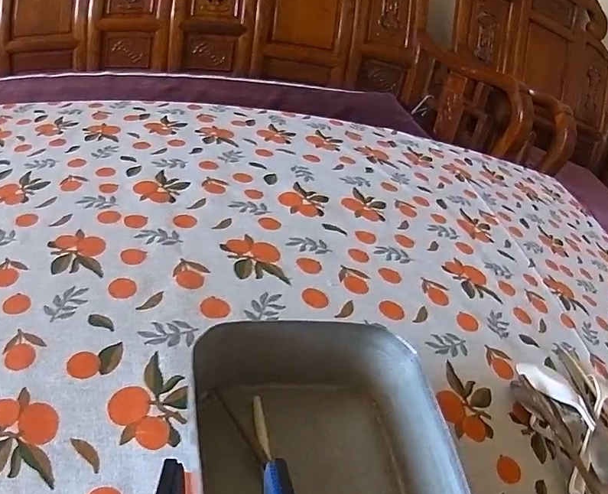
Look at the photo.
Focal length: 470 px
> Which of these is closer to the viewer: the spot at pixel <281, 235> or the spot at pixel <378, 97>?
spot at pixel <281, 235>
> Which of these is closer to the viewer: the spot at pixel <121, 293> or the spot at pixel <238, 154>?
spot at pixel <121, 293>
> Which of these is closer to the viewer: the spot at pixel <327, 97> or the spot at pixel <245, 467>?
spot at pixel <245, 467>
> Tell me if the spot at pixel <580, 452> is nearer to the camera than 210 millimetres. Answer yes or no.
No
